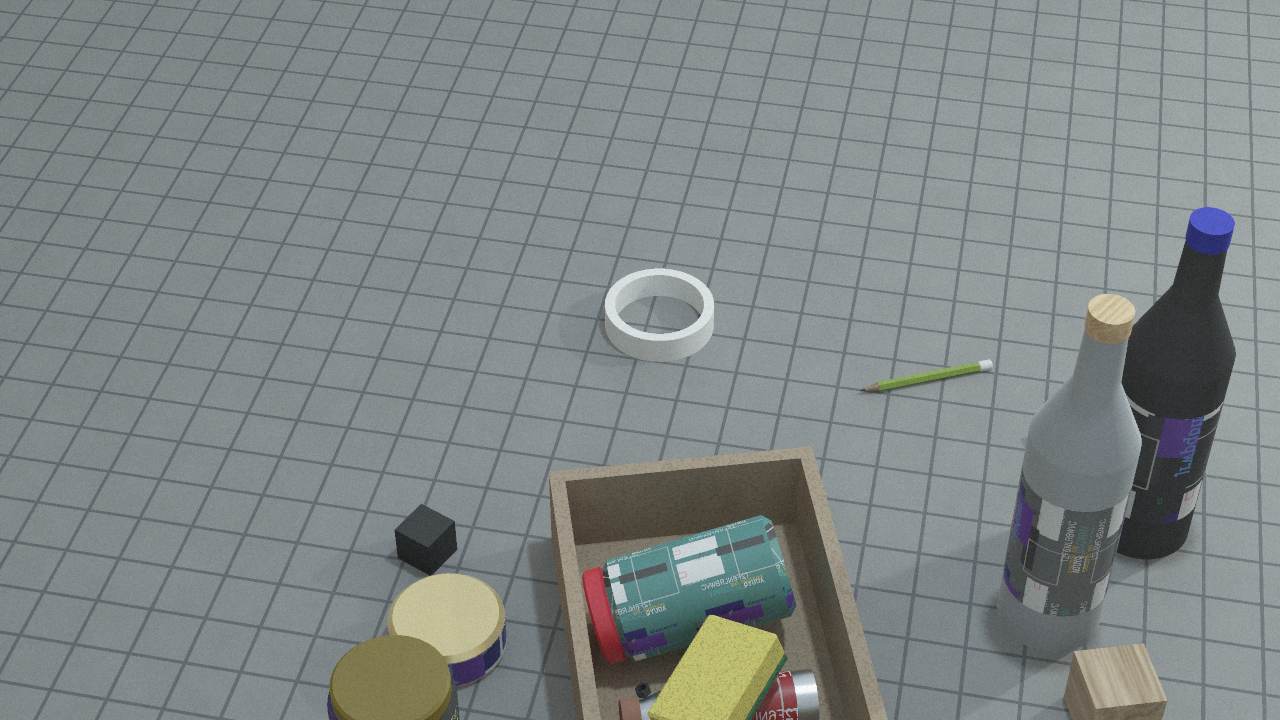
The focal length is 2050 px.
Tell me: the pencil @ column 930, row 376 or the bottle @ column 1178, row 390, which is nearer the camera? the bottle
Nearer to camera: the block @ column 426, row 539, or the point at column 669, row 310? the block @ column 426, row 539
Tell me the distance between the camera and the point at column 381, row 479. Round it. 1.6 metres
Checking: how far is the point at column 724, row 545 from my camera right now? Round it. 1.4 metres
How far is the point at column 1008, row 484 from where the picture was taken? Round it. 1.6 metres
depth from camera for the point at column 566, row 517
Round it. 1.5 metres
